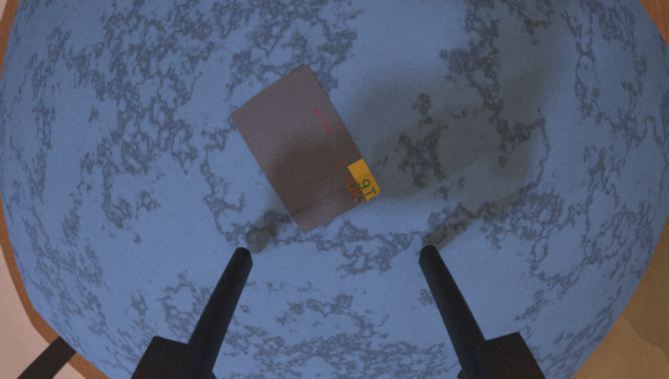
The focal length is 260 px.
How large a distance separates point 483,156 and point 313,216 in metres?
0.112

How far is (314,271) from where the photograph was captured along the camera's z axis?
0.165 metres

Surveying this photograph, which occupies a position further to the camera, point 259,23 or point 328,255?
point 328,255

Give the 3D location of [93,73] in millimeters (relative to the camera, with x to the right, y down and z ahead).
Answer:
(-200, -96, 133)

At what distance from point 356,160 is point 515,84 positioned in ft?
0.382

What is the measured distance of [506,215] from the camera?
150 millimetres

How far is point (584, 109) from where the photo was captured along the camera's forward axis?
12.6cm

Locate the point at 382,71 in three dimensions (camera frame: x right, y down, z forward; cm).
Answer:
(2.6, -6.5, 13.2)

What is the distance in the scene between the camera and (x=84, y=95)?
0.452 feet

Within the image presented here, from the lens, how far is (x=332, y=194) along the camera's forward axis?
150 millimetres

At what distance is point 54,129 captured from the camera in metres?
0.146

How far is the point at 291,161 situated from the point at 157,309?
0.647 ft

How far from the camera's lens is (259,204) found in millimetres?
155

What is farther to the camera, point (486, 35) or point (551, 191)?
point (551, 191)

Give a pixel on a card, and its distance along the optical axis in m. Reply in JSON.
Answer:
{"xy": [304, 150], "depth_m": 0.144}

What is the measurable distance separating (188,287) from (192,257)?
33 mm

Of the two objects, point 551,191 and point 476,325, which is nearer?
point 476,325

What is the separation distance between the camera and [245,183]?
0.152 metres
